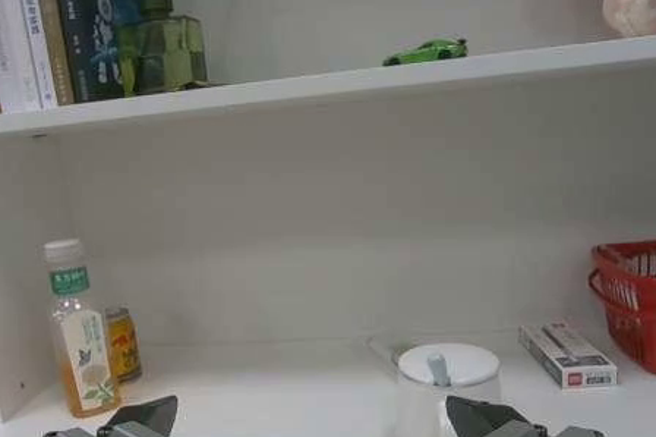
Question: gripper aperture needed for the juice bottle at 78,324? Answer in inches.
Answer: It measures about 2.3 in.

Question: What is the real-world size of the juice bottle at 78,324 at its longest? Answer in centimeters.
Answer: 20.5 cm.

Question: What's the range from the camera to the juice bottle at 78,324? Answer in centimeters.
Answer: That's 64.4 cm.

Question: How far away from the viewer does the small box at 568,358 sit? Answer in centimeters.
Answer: Around 63.8 cm.

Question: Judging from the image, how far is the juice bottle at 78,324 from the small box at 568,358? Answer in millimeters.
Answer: The distance is about 548 mm.

